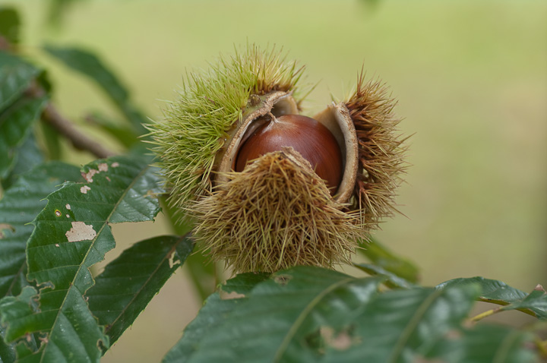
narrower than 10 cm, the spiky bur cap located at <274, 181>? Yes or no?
Yes
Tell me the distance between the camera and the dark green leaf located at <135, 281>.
It's about 20.5 cm away.
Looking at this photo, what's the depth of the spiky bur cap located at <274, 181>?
18.2 cm, roughly.
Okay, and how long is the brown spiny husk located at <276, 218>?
around 4.4 cm
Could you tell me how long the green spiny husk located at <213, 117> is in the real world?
That's around 4.9 cm.
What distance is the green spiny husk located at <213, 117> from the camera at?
Maybe 19.5 cm.
